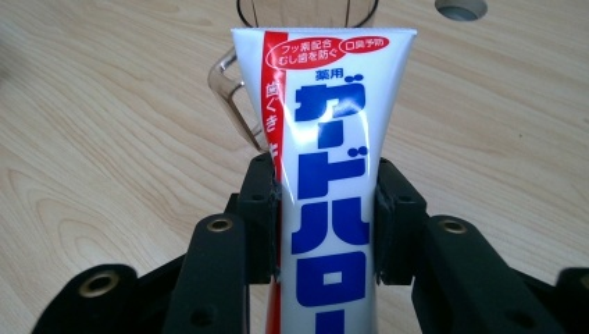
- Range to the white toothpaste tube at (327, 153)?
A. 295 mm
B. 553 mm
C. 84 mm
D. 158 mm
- C
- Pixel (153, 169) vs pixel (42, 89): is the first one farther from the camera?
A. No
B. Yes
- A
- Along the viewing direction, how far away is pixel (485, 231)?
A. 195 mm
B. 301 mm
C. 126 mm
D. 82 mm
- A
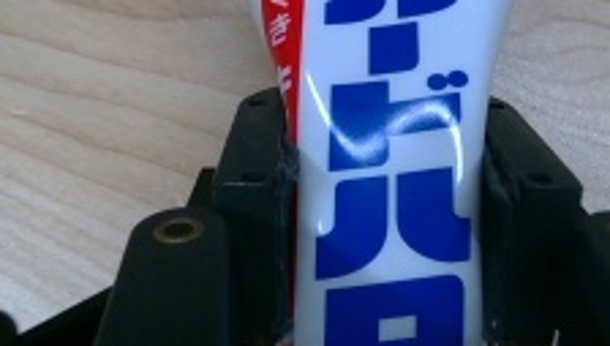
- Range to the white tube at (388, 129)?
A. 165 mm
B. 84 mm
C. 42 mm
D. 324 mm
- B
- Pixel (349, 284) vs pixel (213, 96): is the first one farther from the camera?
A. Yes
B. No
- B
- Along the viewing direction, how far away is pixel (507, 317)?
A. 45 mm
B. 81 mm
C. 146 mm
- B
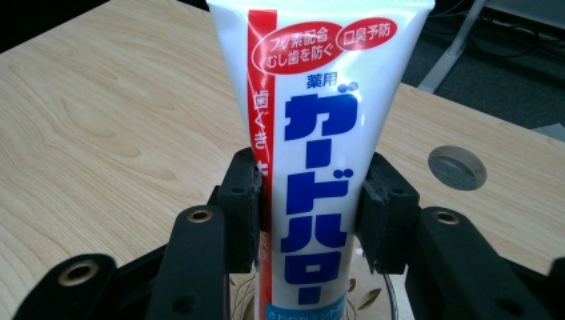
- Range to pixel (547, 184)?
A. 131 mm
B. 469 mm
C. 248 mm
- C
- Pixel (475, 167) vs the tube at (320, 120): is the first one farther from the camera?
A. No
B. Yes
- B
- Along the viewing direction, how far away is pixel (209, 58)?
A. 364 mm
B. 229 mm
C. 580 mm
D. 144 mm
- A
